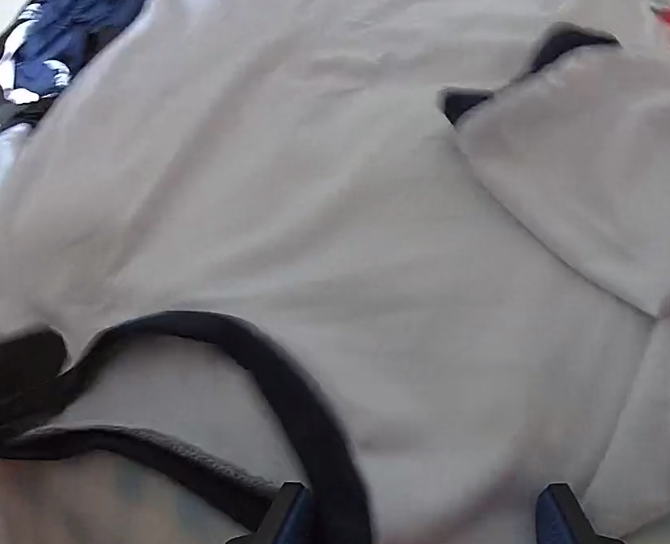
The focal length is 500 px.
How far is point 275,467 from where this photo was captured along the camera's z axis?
4.94 inches

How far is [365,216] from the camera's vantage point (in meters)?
0.163

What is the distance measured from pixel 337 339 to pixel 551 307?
2.36 inches

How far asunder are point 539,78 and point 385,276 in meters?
0.084

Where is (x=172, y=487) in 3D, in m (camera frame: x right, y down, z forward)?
(-0.052, 0.063, 0.137)

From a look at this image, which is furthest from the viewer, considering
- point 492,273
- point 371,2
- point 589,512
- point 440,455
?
point 371,2

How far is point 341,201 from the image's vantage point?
171 millimetres

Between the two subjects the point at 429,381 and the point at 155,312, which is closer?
the point at 429,381

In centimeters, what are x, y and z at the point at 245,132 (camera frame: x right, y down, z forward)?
(-4.2, -6.4, 21.8)

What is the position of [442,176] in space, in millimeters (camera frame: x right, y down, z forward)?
(35, -32, 161)

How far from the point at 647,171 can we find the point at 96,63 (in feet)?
1.140

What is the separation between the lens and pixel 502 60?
0.205 m

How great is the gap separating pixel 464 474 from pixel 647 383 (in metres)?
0.050

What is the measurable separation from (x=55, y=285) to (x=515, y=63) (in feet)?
0.759

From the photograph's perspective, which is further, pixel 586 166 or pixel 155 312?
pixel 155 312

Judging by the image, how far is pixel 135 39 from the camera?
319mm

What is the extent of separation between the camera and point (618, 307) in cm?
11.4

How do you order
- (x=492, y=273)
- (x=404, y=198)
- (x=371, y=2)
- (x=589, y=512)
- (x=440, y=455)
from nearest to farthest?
(x=589, y=512), (x=440, y=455), (x=492, y=273), (x=404, y=198), (x=371, y=2)

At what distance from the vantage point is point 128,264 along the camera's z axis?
0.196 metres

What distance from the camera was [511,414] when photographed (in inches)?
4.33

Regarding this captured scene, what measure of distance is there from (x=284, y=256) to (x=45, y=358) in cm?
10.4

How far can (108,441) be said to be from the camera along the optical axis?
0.147 meters

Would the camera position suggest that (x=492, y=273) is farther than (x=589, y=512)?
Yes
